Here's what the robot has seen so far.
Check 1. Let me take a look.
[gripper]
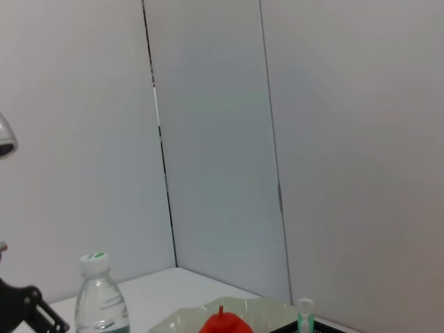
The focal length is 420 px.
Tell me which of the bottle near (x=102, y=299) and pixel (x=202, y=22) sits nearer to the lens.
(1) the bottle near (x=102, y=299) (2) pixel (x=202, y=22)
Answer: 1
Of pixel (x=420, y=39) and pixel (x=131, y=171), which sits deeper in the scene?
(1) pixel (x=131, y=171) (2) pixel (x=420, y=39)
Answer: 1
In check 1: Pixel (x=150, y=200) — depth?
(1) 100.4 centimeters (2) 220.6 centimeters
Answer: 1
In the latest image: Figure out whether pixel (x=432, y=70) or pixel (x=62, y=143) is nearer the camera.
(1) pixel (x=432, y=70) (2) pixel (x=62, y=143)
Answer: 1
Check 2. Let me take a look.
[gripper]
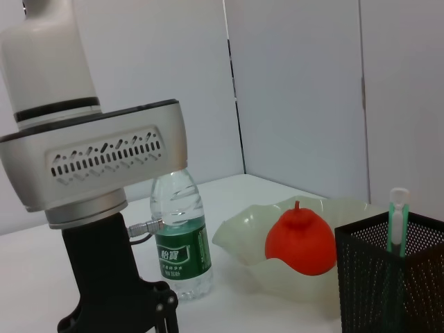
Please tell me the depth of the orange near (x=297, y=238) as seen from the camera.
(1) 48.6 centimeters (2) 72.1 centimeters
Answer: 1
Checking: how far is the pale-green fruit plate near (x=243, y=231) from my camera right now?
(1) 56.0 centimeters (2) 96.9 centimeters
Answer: 1
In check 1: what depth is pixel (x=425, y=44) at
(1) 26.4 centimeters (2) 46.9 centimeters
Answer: 2
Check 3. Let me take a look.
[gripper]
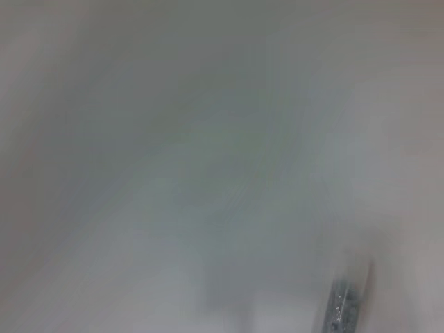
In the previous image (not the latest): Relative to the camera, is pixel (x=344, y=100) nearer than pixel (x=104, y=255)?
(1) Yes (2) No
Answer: 2
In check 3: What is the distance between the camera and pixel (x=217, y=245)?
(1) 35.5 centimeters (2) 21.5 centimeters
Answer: 2
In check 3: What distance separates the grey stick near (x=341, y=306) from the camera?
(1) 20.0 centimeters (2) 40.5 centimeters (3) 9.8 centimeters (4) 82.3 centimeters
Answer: 1
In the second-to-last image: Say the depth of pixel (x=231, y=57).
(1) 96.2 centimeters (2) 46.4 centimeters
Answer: 1
